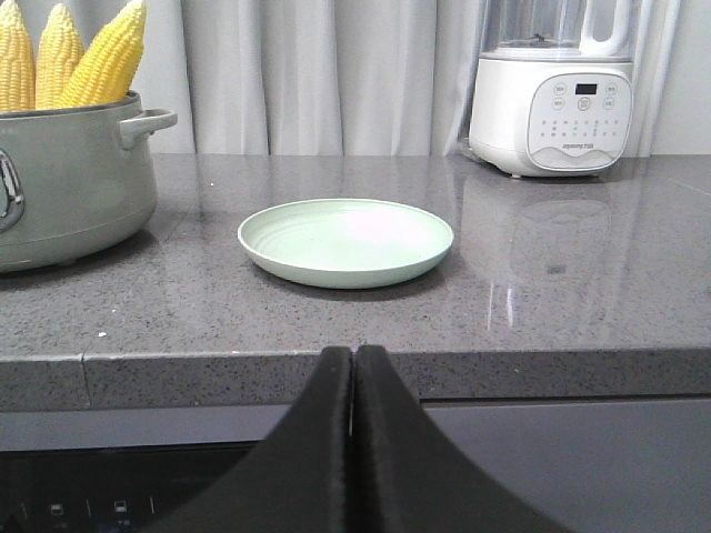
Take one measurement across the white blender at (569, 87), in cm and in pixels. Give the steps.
Physical size ≈ 21.9 cm
Endpoints: (475, 81), (631, 92)
Size in the image = √((631 - 475)² + (92 - 81)²) = 156 px
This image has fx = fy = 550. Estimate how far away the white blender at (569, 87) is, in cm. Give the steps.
Depth = focal length × physical size / size in the image = 550 × 21.9 / 156 = 77.2 cm
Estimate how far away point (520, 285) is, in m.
0.478
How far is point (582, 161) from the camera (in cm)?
78.8
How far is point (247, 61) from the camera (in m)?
0.900
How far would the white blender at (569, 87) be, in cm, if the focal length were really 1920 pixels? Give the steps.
Depth = focal length × physical size / size in the image = 1920 × 21.9 / 156 = 269.5 cm
